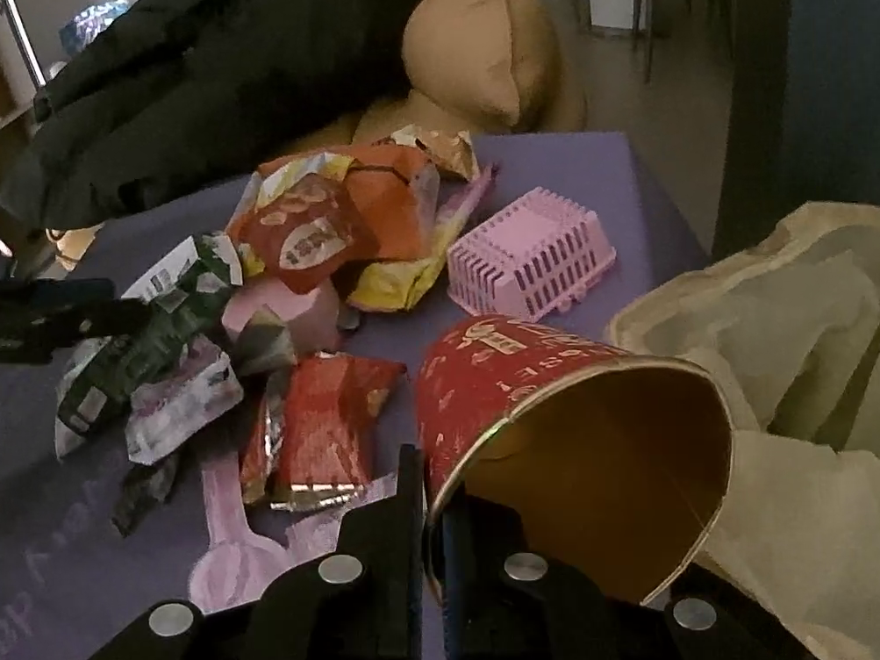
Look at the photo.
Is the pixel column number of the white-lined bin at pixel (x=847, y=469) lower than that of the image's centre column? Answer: no
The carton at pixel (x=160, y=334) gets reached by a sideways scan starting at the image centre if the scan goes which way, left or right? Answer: left
